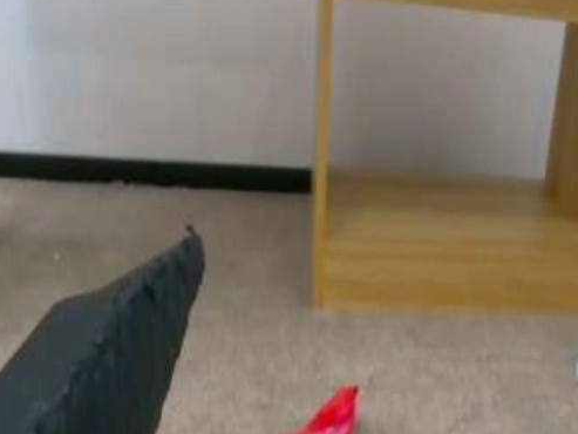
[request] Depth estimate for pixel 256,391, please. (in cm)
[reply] Roughly 79.3 cm.
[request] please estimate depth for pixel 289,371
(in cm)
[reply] Roughly 82.7 cm.
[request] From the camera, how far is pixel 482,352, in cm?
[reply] Roughly 85.9 cm.
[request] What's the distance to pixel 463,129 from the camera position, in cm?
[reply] Roughly 138.2 cm.
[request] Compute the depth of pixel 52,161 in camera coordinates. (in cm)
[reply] Roughly 143.3 cm.
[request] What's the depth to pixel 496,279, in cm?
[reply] Roughly 96.1 cm.
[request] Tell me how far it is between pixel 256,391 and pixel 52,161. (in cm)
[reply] Roughly 85.5 cm.
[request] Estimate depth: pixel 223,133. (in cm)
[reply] Roughly 141.9 cm.
